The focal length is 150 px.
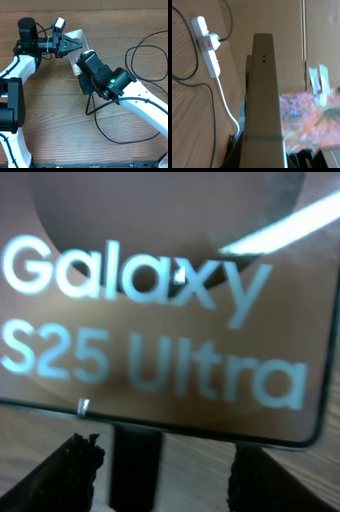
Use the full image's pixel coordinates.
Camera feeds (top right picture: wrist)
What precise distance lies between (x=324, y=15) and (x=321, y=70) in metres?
0.340

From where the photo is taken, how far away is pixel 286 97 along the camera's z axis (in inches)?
43.25

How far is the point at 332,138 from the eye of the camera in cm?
128.0

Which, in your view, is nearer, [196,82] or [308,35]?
[196,82]

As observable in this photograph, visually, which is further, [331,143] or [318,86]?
[331,143]

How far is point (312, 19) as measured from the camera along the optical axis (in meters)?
0.847

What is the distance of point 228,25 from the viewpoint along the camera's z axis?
864mm

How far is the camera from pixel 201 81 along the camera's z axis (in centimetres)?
48.4

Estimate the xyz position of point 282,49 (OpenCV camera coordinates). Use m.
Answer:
(0.166, -0.211, 0.928)

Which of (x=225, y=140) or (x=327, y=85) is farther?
(x=327, y=85)

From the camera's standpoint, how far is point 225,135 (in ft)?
2.062

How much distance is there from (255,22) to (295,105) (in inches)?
25.52

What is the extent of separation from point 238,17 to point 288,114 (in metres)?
0.772

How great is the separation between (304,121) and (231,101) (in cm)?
70.0

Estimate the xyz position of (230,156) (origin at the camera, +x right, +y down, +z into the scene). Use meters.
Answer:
(-0.011, 0.030, 0.063)

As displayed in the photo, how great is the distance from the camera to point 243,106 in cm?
104.0

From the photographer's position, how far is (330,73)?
99.9cm
